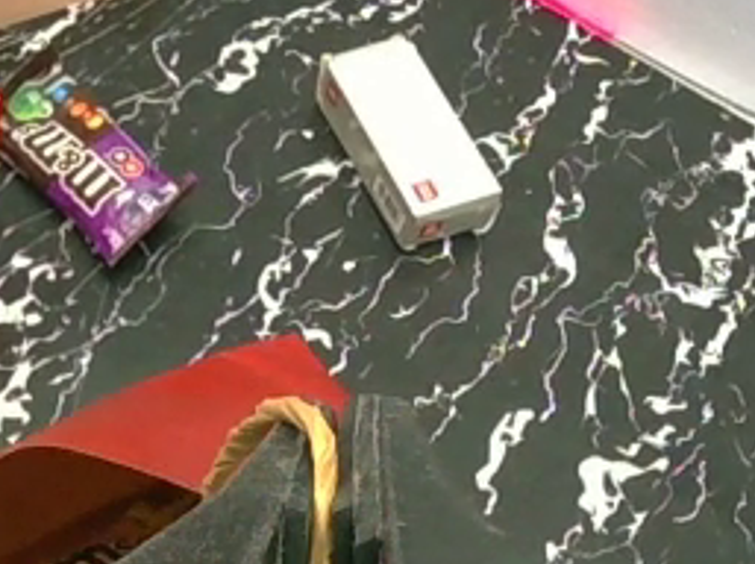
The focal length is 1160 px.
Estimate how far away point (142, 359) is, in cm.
55.8
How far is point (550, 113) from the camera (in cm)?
70.3
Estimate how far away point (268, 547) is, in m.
0.097
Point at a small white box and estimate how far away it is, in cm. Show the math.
Pixel: (433, 186)
Edges: (359, 169), (456, 114)
Apparent size = sqrt((456 - 359)^2 + (169 - 114)^2) = 112 px
True size: about 6.1 cm
Depth = focal length * true size / apparent size = 1160 * 6.1 / 112 = 63.2 cm
